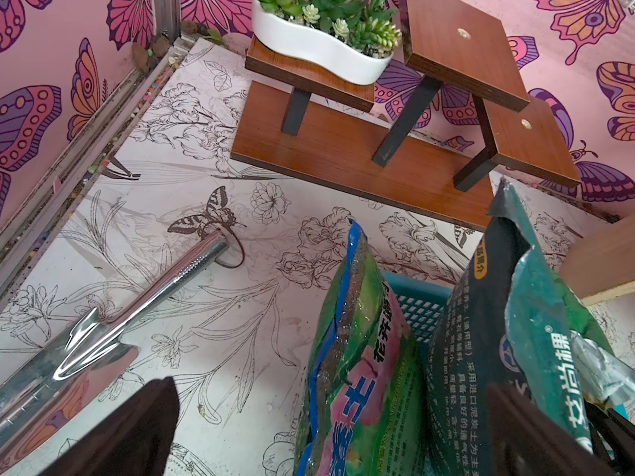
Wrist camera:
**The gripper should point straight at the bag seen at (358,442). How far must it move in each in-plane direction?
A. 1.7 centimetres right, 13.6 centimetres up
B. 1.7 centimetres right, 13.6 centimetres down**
B

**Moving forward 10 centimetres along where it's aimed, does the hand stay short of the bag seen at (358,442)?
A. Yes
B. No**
B

